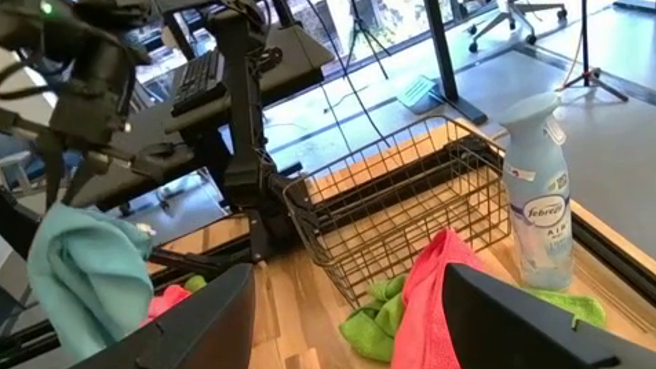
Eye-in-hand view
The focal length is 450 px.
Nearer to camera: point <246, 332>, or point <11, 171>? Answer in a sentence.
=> That's point <246, 332>.
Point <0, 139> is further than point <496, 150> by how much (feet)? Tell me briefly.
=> Around 6.8 feet, I think.
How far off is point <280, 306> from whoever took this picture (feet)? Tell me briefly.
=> 2.2 feet or so.
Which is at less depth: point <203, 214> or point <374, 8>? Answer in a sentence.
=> I'd say point <203, 214>.
